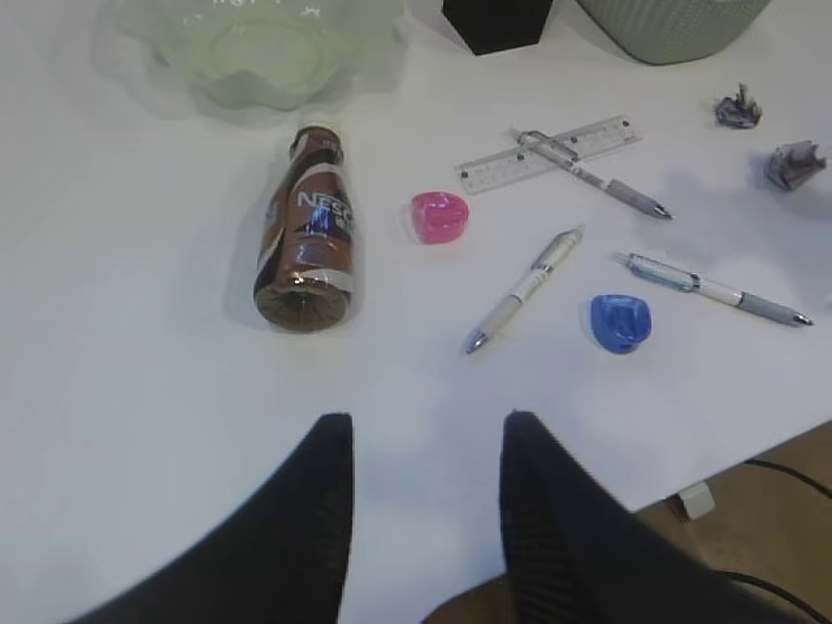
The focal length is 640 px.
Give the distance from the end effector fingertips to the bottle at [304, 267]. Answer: Distance from the claw tips to the bottle at [304, 267] is estimated at 26.0 cm.
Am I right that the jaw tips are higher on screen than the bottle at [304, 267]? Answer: No.
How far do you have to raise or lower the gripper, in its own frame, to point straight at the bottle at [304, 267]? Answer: For the arm to point straight at the bottle at [304, 267], its up/down shift in the gripper frame is 4.6 cm down.
